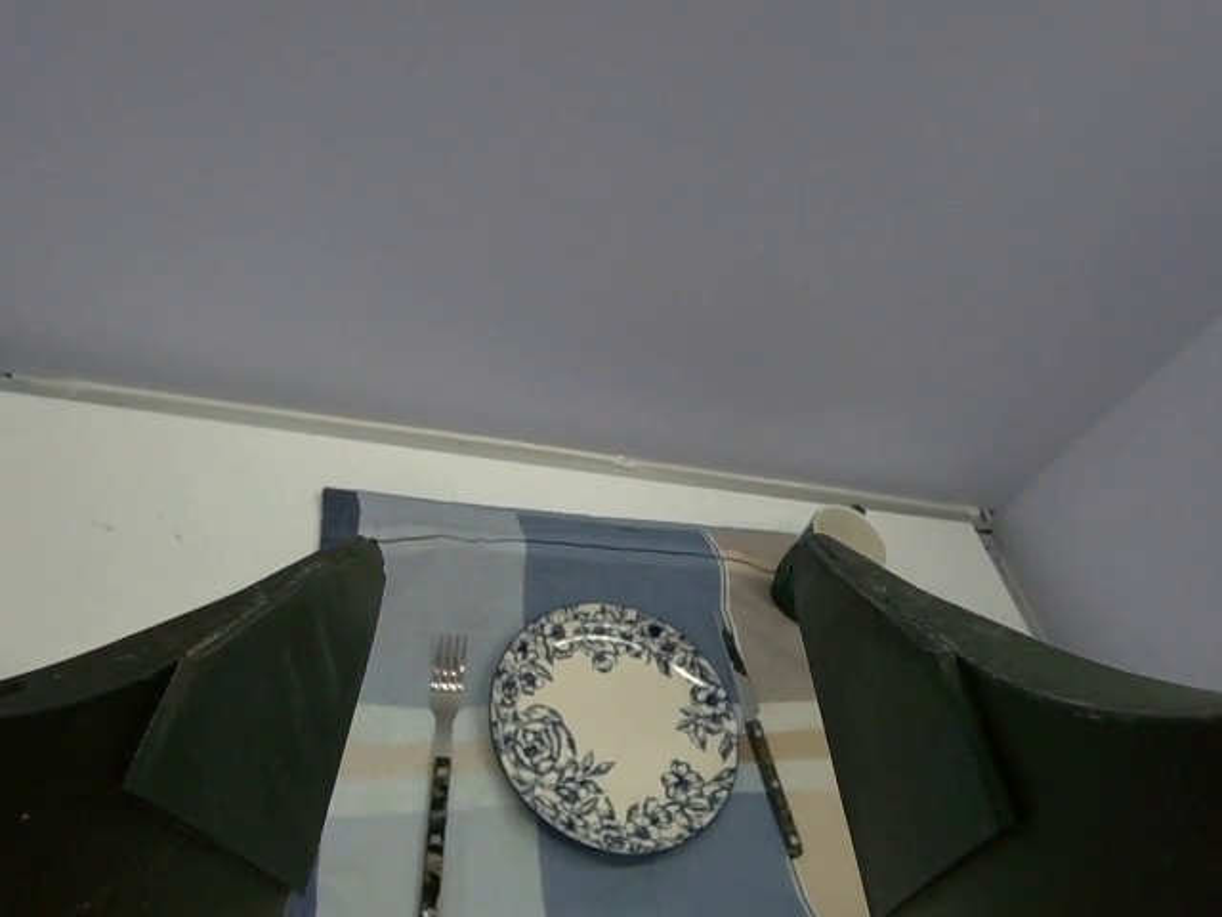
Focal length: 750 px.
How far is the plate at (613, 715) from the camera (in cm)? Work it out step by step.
Actual span ~ 21.1 cm
Edge pixels: (535, 623), (694, 836)
Span in pixels = sqrt((694 - 535)**2 + (836 - 623)**2) = 266 px
Distance = focal length * actual span / span in pixels = 750 * 21.1 / 266 = 59.5 cm
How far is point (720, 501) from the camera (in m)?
0.854
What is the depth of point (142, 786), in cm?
7.6
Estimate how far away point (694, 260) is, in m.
0.675
